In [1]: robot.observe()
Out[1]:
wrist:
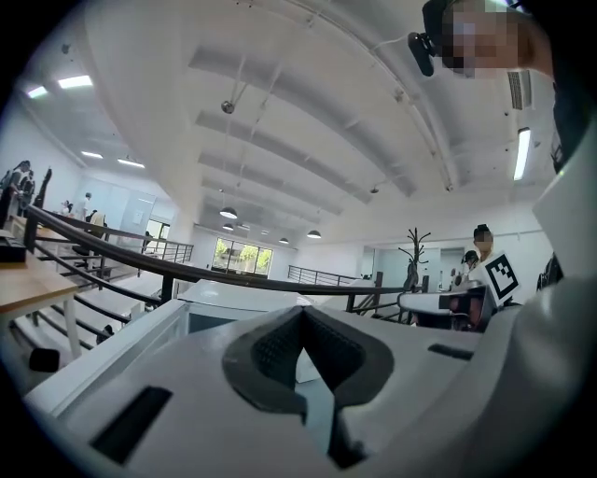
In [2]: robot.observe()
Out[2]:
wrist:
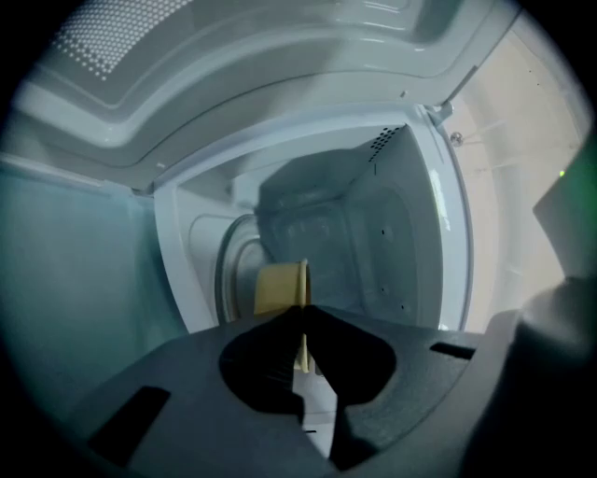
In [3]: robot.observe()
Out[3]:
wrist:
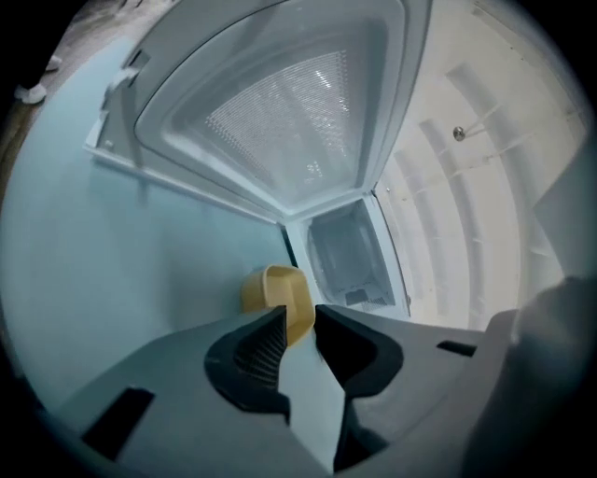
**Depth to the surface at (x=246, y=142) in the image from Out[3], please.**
0.11 metres.

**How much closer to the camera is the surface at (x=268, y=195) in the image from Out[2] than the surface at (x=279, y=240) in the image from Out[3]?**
0.12 metres.

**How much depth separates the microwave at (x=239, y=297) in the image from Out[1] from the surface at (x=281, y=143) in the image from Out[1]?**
2.65 metres.

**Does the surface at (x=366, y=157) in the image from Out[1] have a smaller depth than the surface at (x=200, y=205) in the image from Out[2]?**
No.

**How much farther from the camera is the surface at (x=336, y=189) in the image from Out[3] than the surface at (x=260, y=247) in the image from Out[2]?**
0.04 metres.

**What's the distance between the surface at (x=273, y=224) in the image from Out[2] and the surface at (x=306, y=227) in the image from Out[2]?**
0.08 metres.

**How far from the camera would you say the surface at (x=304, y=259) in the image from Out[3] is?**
0.35 metres.

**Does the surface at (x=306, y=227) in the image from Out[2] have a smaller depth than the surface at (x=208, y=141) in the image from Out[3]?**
No.

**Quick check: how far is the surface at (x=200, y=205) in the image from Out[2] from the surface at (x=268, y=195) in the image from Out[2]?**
0.14 metres.

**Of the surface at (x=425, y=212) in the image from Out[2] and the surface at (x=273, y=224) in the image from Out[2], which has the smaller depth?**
The surface at (x=425, y=212) in the image from Out[2].

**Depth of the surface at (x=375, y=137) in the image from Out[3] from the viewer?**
0.13 metres.

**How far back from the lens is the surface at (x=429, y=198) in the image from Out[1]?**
3.39 metres.

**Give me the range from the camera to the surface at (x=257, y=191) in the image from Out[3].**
0.19 metres.

